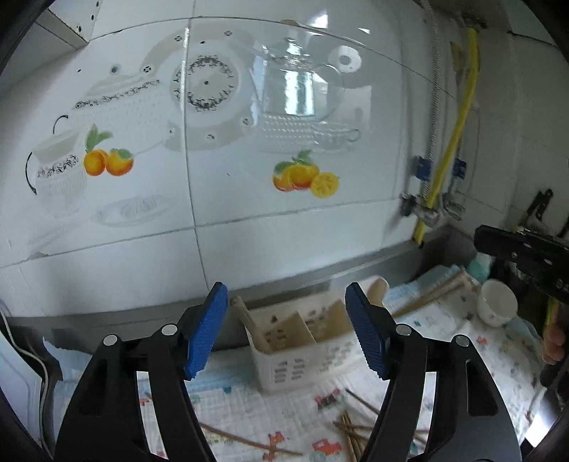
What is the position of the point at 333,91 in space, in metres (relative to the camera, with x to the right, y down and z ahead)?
(0.061, -0.179, 0.239)

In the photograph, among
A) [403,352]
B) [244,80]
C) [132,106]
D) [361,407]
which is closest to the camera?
[403,352]

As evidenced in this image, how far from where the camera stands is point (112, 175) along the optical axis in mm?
175

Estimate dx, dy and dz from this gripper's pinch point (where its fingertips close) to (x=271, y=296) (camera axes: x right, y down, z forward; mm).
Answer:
(-22, 62, 176)

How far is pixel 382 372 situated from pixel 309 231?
0.854ft

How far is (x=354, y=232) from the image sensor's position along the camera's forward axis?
1.185 feet

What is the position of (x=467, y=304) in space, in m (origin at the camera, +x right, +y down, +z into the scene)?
(0.446, 0.184, 0.382)

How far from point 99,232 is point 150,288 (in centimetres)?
10.2

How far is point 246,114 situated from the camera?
0.214 metres

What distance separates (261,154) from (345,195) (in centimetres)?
14.4

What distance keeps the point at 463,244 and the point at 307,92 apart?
1.918ft

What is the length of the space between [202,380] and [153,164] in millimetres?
305

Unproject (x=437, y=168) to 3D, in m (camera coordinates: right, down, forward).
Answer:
(0.329, -0.134, 0.383)

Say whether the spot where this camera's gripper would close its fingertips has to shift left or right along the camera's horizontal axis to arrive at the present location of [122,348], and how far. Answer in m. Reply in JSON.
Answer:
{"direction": "left", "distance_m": 0.064}

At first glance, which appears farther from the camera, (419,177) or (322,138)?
(419,177)

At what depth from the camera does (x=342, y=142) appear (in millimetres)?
277

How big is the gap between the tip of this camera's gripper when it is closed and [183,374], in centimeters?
8.3

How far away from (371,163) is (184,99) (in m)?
0.274

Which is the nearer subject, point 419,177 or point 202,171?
point 202,171

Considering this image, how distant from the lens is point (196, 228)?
245 mm

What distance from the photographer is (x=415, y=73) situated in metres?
0.272

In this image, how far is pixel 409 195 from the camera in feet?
1.253

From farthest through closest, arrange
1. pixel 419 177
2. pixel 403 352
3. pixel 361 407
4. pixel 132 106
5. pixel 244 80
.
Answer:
pixel 419 177
pixel 361 407
pixel 244 80
pixel 132 106
pixel 403 352

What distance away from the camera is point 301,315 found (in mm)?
261

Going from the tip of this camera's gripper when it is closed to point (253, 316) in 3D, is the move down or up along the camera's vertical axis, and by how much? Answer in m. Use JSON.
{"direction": "down", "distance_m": 0.062}

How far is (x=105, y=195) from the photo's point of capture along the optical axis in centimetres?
17.9

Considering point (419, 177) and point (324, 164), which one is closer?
point (324, 164)
